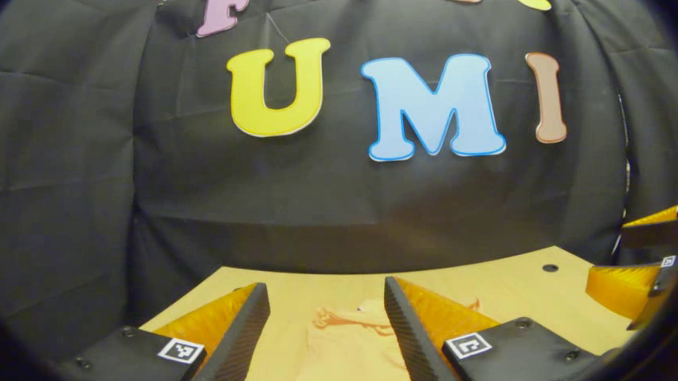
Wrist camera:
Q: What's the camera's distance to pixel <278, 330> in mm? Return JSON.
A: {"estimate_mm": 460}
Q: the depth at the wooden table at <515, 292> in mm? Return JSON.
A: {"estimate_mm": 483}
Q: What's the z-distance of the orange polo shirt at <352, 356> from the camera in mm? Return JSON.
A: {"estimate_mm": 371}
Q: Which is the more distant of pixel <402, 92> and pixel <406, 318>? Return JSON.
A: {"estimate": "pixel <402, 92>"}
Q: Is the gap between the camera and pixel <315, 349> smaller than 300 millimetres? Return JSON.
A: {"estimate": false}
